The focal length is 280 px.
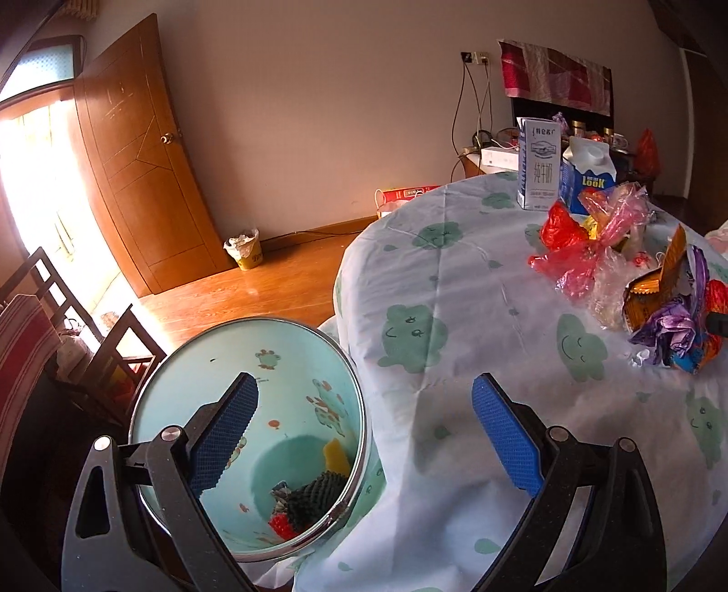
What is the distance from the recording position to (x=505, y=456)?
0.074 m

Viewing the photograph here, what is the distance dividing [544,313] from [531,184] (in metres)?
0.223

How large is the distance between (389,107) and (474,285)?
1491mm

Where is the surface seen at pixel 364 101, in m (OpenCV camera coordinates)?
(-0.001, -1.079, 1.262)

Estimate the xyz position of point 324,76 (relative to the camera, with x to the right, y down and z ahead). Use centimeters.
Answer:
(-21.6, -119.6, 114.9)

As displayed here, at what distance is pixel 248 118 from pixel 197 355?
5.040 feet

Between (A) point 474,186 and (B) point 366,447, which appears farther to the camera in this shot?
(A) point 474,186

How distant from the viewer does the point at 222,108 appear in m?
1.168

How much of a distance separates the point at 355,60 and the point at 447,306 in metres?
1.567

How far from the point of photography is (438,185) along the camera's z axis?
1.601 meters

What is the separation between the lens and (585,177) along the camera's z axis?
0.270 meters

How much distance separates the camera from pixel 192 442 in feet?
0.200

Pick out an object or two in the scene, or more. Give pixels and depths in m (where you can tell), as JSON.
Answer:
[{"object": "red scrap", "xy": [282, 526], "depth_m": 0.206}, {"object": "yellow scrap", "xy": [335, 456], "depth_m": 0.344}, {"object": "wooden chair", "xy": [113, 351]}, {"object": "pale blue bin", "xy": [255, 326], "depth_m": 0.268}]

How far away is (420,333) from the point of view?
0.624 ft

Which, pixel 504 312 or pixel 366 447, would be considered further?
pixel 504 312

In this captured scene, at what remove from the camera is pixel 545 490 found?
43mm

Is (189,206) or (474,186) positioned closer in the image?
(474,186)

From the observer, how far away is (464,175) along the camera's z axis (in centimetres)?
155.2
